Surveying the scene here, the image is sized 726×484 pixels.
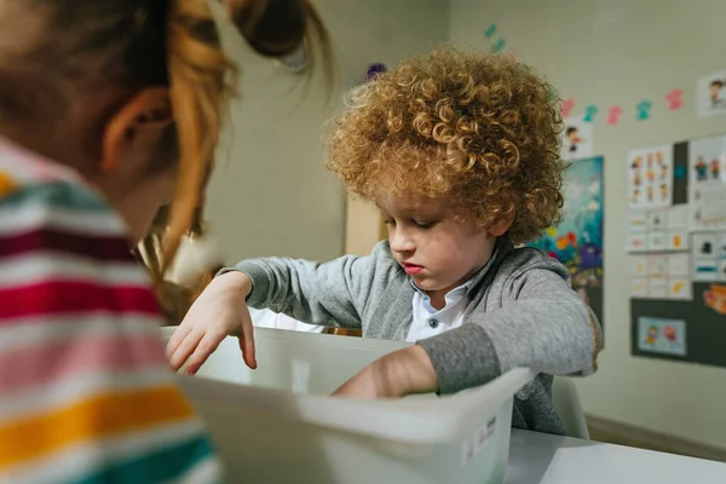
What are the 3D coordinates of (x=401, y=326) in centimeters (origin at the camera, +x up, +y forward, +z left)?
(-13, 83, -6)

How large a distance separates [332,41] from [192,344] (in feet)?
1.18

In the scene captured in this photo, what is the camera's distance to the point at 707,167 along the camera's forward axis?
1516mm

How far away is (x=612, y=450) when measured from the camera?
19.8 inches

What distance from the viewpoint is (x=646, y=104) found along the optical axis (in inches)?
65.1

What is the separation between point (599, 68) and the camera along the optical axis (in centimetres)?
177

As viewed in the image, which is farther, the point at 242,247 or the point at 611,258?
the point at 611,258

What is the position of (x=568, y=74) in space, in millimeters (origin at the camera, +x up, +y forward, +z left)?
(564, 1849, -690)

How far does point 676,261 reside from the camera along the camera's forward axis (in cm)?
158

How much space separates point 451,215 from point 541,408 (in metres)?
0.26

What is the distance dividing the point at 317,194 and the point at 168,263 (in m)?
1.10

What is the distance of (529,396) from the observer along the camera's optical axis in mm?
597

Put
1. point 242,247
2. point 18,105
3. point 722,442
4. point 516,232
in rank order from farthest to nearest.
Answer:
point 722,442, point 242,247, point 516,232, point 18,105

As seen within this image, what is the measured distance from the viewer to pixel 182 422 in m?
0.20

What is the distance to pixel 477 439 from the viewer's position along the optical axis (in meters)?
0.34

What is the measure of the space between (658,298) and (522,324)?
1.40 m

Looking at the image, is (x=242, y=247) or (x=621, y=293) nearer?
(x=242, y=247)

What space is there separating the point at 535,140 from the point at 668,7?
1230 millimetres

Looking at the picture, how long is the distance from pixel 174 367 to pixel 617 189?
1.55 m

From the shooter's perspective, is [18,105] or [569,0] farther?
[569,0]

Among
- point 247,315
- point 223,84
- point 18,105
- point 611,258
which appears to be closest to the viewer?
point 18,105

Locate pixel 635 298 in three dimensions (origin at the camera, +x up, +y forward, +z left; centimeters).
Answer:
(-17, 166, -82)

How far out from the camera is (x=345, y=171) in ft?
2.75
